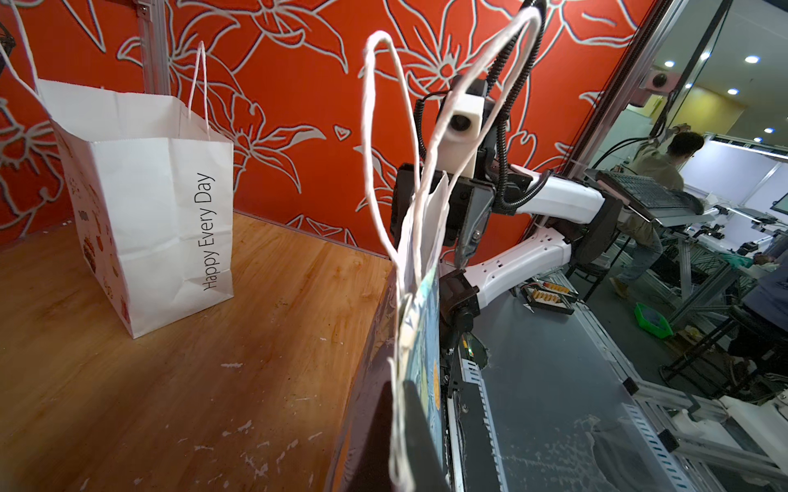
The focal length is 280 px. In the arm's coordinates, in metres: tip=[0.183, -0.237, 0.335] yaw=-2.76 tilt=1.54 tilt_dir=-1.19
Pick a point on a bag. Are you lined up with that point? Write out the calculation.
Bag: pixel (146, 159)
Where the gripper would land if it went straight down: (399, 393)
Error right in the image: about -0.288 m
Error up in the image: about 0.262 m
Image right, in the arm's axes = (cos(yaw), sin(yaw)) = (cos(-2.76), sin(-2.76)) = (-0.928, -0.372)
Image up, in the arm's axes = (-sin(yaw), cos(yaw)) = (0.372, -0.928)
Move = error right * image right + error up * image up = -0.288 * (-0.928, -0.372) + 0.262 * (0.372, -0.928) = (0.365, -0.136) m
Goal = tip + move = (0.183, -0.237) + (0.365, -0.136) = (0.548, -0.373) m
Length of the move = sqrt(0.365^2 + (-0.136)^2) = 0.390 m
Lined up (within 0.02 m)? 0.390 >= 0.02, so no
